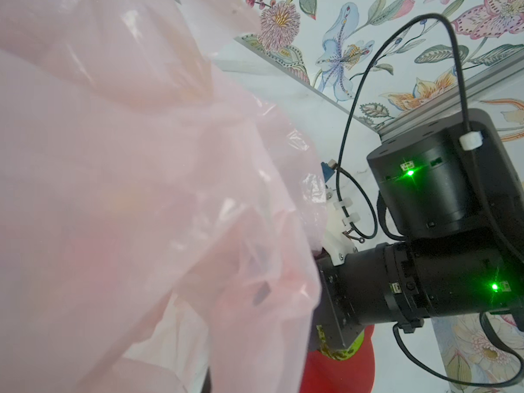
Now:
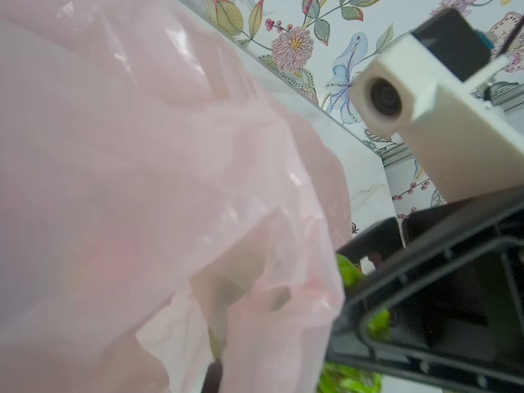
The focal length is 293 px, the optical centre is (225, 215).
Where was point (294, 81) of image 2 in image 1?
[282, 60]
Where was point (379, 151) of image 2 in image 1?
[376, 127]
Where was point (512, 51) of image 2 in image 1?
[516, 10]
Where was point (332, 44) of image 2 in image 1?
[320, 17]
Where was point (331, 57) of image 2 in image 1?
[320, 32]
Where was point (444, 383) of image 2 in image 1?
moved
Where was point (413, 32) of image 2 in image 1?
moved
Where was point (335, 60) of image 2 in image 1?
[325, 34]
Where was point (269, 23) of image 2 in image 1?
[250, 0]
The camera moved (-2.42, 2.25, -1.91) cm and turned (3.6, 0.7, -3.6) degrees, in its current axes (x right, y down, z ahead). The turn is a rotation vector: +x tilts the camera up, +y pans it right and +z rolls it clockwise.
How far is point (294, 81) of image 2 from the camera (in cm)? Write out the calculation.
Match in image 1: (282, 60)
Lens distortion: small, but non-square pixels can throw off triangulation
Depth by eye ≈ 64.0 cm
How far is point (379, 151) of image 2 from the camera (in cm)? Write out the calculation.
Match in image 1: (376, 127)
Lens distortion: small, but non-square pixels can throw off triangulation
Depth by eye ≈ 85.6 cm
